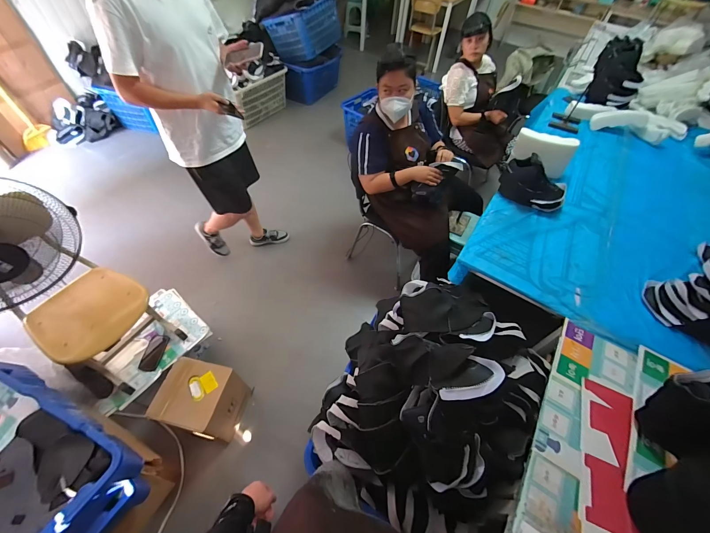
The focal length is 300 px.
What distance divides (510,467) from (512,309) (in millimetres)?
626

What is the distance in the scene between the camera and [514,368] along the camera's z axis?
93.5 centimetres

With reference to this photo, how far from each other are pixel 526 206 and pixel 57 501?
6.072 ft

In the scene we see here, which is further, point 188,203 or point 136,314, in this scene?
point 188,203

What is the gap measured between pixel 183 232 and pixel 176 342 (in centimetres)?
109.8

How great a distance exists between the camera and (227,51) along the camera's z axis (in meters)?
1.293

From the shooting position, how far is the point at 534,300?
112.1cm

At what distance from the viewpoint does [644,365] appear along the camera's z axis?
100.4 centimetres

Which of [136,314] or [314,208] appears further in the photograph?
[314,208]

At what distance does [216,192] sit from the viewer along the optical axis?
149.0cm

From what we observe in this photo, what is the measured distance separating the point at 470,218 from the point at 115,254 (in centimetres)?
244.9

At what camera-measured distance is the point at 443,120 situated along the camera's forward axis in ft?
7.000

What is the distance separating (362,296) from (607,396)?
4.705 feet

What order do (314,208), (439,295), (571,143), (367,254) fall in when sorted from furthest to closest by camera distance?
(314,208)
(367,254)
(571,143)
(439,295)

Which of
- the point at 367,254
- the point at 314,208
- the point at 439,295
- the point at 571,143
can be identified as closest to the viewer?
the point at 439,295

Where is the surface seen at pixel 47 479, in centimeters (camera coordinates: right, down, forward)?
(-81.4, 56.4, 79.9)

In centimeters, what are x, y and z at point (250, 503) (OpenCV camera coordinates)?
(-21.3, 48.2, 61.4)

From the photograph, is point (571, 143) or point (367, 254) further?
point (367, 254)

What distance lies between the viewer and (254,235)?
207.1 centimetres

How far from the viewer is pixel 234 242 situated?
2.182 meters

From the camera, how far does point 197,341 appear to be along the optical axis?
1486 millimetres

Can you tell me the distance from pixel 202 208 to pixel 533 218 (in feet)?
7.189

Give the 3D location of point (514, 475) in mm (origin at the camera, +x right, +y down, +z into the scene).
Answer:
(439, 574, 828)
